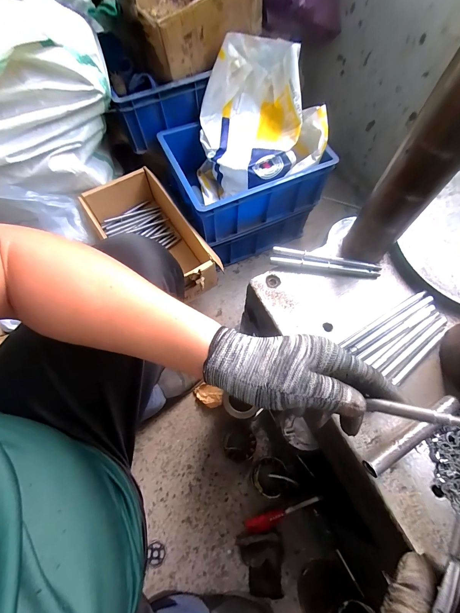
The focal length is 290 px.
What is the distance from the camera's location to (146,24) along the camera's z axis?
613 mm

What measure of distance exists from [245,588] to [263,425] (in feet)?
1.12

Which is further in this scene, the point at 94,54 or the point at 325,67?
the point at 325,67

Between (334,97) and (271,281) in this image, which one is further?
(334,97)

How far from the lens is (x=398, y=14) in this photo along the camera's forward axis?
0.77 metres

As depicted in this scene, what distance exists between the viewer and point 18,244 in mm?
285

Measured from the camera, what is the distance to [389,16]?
788mm

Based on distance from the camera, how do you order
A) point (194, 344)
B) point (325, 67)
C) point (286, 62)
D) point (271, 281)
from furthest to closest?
point (325, 67), point (286, 62), point (271, 281), point (194, 344)

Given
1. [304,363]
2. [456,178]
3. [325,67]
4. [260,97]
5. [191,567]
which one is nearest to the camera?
[304,363]

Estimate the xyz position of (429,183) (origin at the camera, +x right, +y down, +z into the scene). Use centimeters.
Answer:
(21.3, -12.9, 30.1)

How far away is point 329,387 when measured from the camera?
219 millimetres

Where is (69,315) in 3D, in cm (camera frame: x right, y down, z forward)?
(-15.7, 1.0, 28.7)

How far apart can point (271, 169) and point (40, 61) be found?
519 millimetres

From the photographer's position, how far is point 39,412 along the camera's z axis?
1.170ft

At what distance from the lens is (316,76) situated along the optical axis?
102.4cm

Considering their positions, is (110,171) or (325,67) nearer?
(110,171)

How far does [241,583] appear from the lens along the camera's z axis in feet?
1.99

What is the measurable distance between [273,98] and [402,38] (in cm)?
36.6

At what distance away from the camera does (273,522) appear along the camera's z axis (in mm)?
632

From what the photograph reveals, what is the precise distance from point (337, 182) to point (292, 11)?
519mm

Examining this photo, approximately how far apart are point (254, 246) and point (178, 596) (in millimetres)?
893

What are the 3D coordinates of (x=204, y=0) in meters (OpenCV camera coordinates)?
(-0.047, -0.588, 0.583)

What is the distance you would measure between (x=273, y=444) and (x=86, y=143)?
89.3 centimetres
